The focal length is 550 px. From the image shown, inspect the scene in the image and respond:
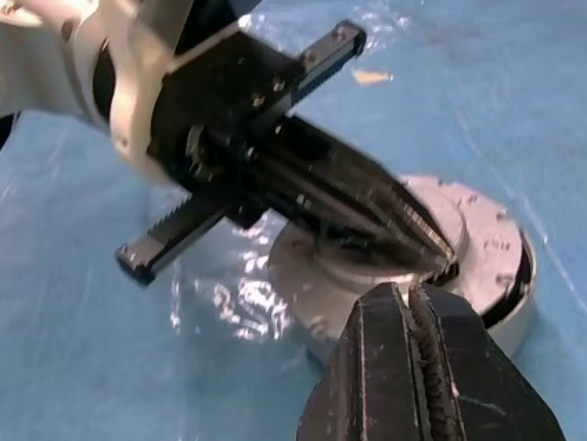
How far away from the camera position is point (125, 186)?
0.34 meters

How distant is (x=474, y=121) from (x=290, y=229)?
187mm

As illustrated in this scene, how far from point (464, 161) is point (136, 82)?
20.0cm

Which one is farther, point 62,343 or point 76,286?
point 76,286

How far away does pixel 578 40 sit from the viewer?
420mm

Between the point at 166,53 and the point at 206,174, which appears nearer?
the point at 166,53

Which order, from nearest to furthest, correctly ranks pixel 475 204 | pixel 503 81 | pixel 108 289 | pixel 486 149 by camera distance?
pixel 475 204 < pixel 108 289 < pixel 486 149 < pixel 503 81

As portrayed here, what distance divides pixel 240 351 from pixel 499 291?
105mm

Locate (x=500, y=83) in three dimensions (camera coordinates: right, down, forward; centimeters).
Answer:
(14.6, -9.6, 37.9)

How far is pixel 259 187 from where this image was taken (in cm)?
18.3

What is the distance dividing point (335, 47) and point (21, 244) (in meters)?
0.21

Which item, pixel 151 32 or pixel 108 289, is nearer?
pixel 151 32

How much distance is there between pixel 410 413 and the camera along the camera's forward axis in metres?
0.06

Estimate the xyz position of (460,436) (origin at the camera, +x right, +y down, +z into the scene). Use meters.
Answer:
(0.019, 0.025, 0.060)

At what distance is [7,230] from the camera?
0.33m

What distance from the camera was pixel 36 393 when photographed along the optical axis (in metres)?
0.22

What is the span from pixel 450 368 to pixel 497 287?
118 mm

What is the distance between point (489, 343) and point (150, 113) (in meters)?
0.13

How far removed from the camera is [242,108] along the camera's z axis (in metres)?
0.17

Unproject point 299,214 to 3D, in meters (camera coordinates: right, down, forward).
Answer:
(0.002, -0.002, 0.183)

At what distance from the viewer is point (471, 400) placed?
2.48 inches

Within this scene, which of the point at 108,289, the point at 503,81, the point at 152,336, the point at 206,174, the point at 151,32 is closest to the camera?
the point at 151,32

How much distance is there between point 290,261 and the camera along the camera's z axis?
0.658ft
